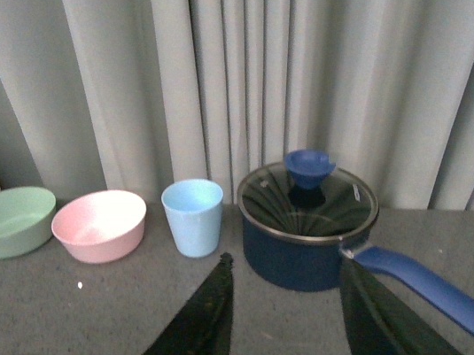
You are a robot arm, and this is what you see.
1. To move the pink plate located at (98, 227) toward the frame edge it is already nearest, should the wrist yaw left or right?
right
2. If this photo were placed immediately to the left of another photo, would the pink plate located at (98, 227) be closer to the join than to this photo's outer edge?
no
